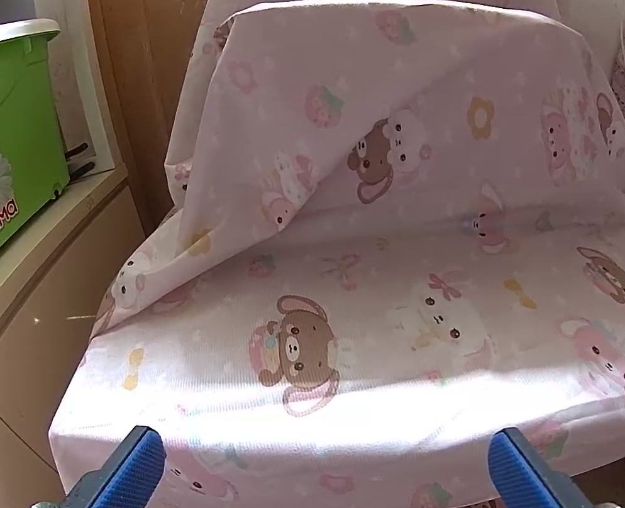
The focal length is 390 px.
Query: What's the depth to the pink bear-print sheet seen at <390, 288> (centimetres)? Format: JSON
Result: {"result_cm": 26.5}
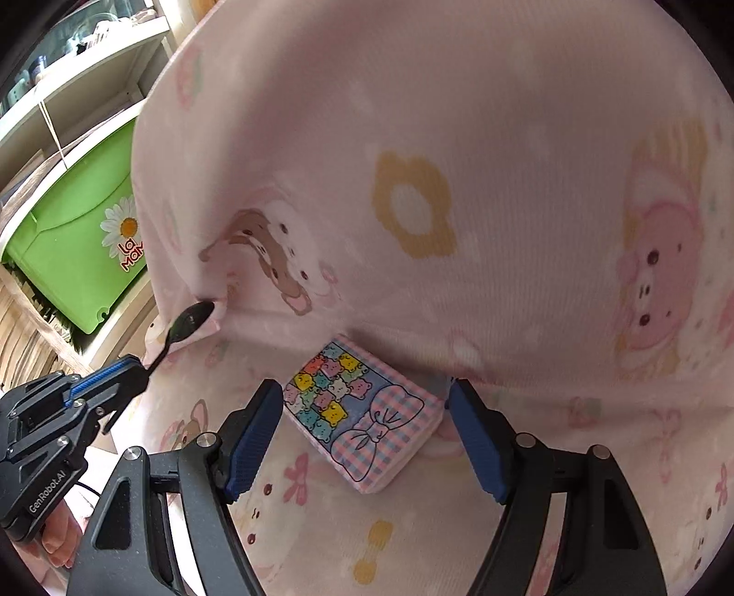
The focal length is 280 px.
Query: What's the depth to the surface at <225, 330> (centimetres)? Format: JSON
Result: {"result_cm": 22.0}
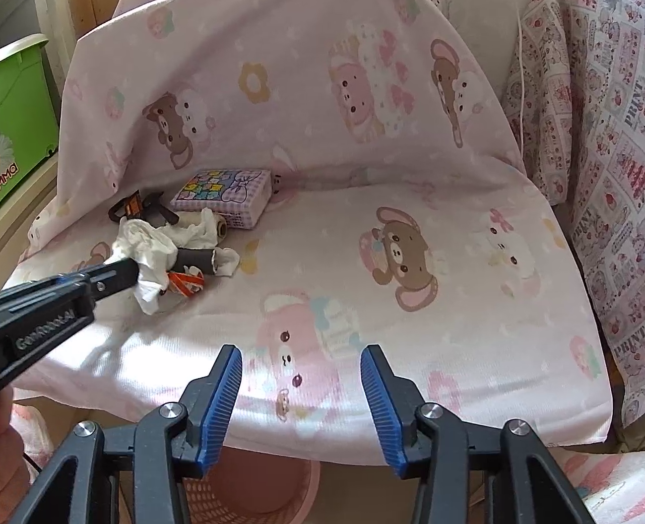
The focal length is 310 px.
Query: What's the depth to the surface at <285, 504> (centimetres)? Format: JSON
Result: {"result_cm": 39.8}
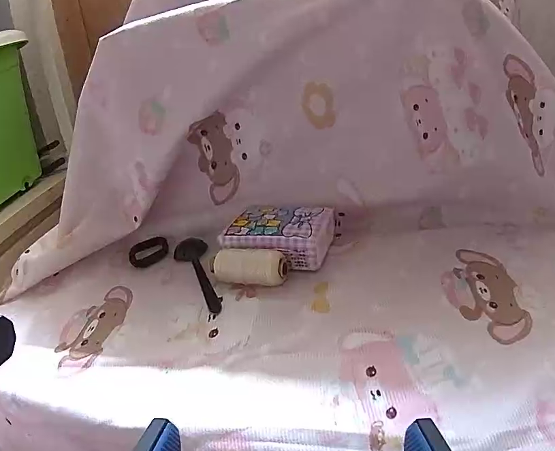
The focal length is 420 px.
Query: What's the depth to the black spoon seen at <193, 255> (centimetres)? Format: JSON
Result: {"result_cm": 33.5}
